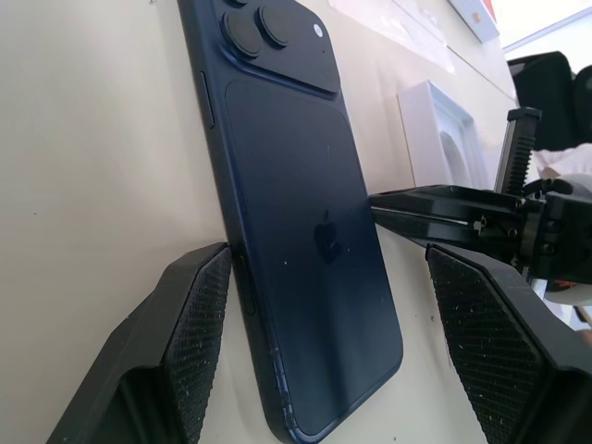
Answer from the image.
Prompt: Checking: how far is the spot at (43,181) from my camera right now, in centimetres?
Response: 7.6 cm

Prompt: If you measured straight from the spot at (15,354) to the spot at (561,251) with a ruler, what would you get, in centimetres?
Response: 18.7 cm

Prompt: Could you figure out which of the spot at (561,251) and the spot at (203,101) is farther away?
Response: the spot at (561,251)

Prompt: Out of the spot at (429,73) and the spot at (15,354), which is closer in?
Response: the spot at (15,354)

Prompt: How distant is the spot at (43,181) from the spot at (429,73), in centimetres?
Response: 30.3 cm

